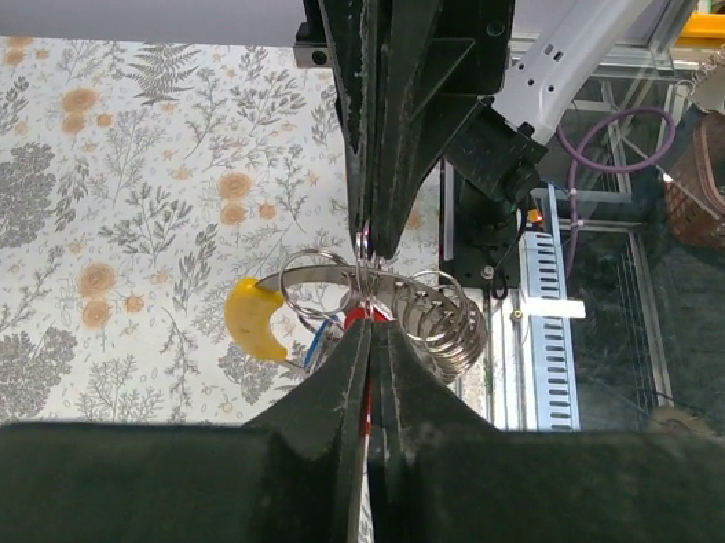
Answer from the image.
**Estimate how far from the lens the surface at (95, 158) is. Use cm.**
66.2 centimetres

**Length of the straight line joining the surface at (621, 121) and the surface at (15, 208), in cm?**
74.9 centimetres

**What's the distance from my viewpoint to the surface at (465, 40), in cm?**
17.0 centimetres

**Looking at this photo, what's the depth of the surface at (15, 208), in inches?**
24.8 inches

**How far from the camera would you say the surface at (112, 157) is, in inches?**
26.1 inches

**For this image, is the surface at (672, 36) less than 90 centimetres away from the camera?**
yes

